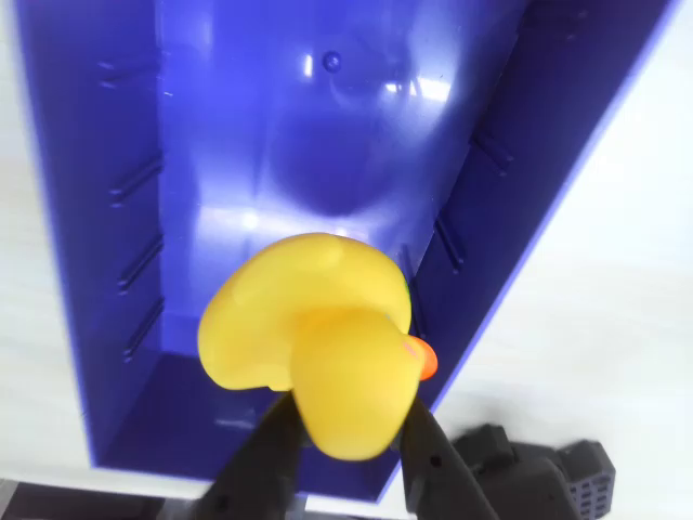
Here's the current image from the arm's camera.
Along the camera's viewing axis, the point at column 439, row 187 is 16.3 cm out.
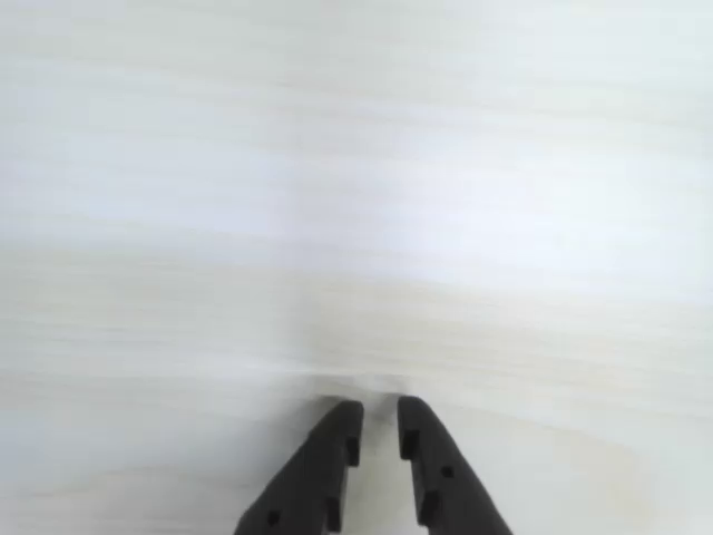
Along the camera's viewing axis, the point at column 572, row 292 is 12.8 cm out.
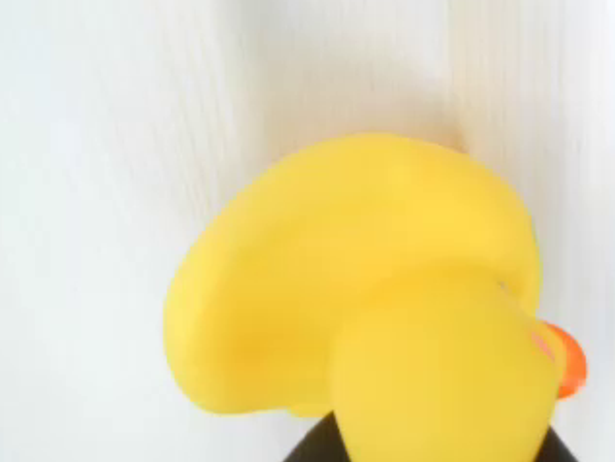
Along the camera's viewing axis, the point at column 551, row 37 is 13.8 cm out.
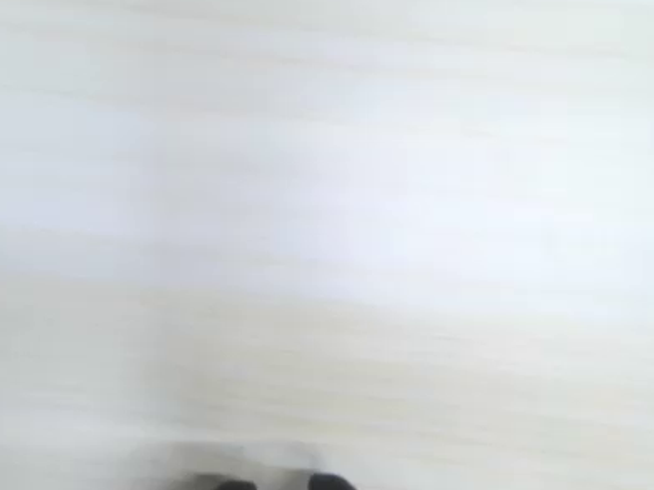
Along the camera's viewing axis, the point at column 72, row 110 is 12.2 cm out.
